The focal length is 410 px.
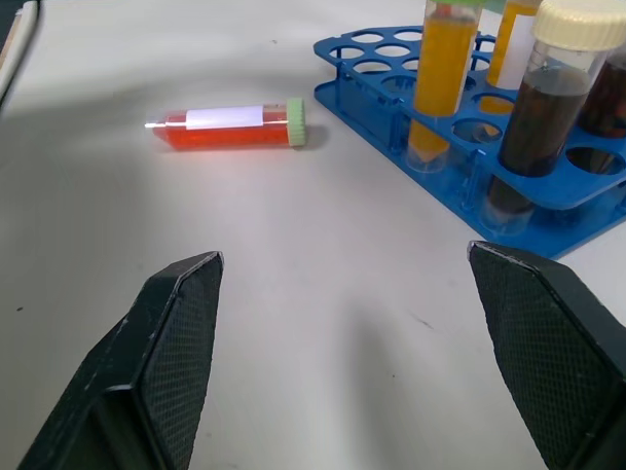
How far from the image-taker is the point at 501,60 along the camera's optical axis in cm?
26.9

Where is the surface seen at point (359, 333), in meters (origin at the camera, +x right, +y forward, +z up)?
(0.021, 0.184, -0.045)

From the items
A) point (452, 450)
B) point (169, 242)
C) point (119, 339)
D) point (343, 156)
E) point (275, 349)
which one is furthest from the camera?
point (343, 156)

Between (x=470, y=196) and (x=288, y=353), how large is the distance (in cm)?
14.0

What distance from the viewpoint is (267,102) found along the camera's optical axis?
352mm

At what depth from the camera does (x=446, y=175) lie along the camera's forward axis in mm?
266

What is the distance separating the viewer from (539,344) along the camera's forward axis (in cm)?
7.2

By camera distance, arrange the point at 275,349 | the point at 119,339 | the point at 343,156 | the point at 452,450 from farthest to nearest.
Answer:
the point at 343,156 > the point at 275,349 > the point at 452,450 > the point at 119,339

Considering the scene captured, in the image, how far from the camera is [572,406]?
64 mm

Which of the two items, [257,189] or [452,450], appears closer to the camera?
[452,450]

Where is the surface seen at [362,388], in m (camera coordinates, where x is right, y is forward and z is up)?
(0.020, 0.165, -0.062)

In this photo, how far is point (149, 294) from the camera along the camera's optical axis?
71mm

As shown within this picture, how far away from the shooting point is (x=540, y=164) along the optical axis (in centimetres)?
20.5

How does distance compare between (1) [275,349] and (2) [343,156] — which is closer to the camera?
(1) [275,349]

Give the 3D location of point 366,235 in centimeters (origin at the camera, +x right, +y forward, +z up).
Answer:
(3.0, 23.2, 0.0)

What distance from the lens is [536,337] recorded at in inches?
2.86

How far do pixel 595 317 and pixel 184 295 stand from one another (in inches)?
2.73

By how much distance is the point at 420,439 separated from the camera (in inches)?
5.88

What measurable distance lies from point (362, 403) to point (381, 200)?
133 millimetres

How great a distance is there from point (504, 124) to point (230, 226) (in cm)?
17.3

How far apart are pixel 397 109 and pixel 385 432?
195mm

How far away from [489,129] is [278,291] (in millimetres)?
165
